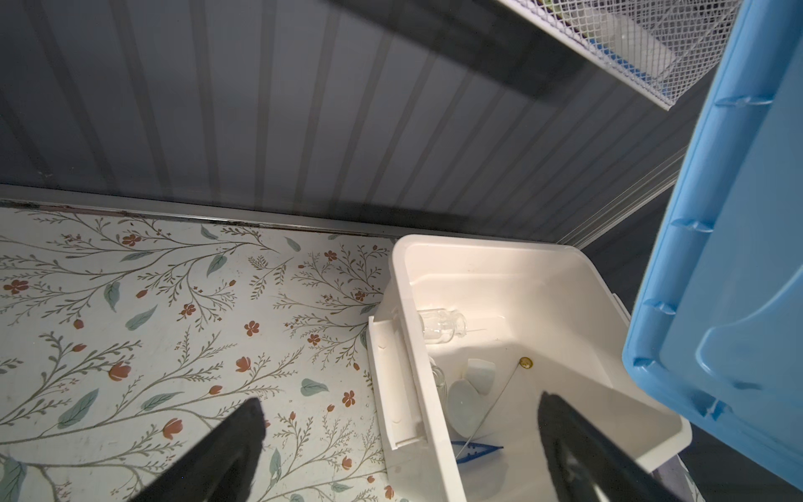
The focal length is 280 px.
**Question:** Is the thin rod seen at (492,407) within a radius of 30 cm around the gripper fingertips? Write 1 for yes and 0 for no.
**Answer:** 0

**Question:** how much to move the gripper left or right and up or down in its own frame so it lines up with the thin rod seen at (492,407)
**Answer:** 13.6 cm right / 29.0 cm down

